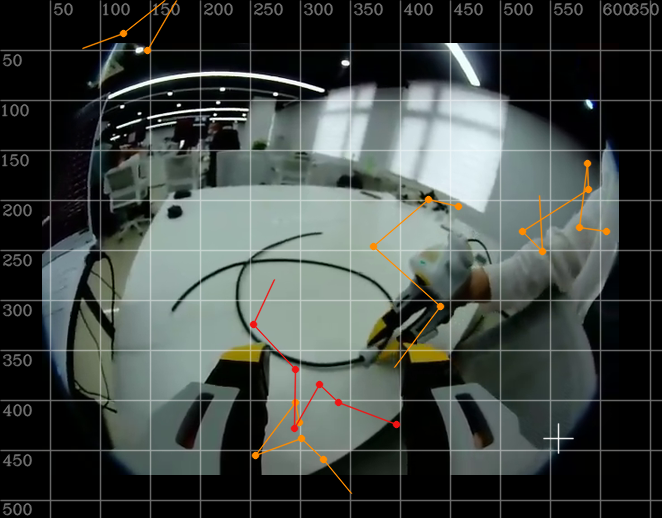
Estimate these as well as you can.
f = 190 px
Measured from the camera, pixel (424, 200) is 5.4 feet away.
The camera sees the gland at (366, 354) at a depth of 0.8 feet.
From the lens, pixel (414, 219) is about 3.6 feet away.
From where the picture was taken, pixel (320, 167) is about 9.3 feet away.
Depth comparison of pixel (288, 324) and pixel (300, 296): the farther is pixel (300, 296).
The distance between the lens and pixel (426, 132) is 6.6 feet.
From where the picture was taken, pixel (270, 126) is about 14.8 feet away.
